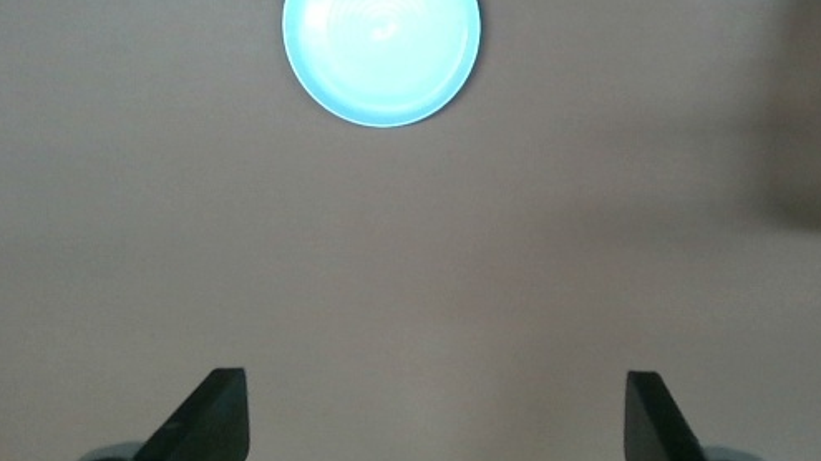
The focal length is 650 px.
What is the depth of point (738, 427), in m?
0.680
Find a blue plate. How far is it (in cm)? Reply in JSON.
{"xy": [380, 9], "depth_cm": 60.7}
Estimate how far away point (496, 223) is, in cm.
64.9
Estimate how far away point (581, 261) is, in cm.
65.3
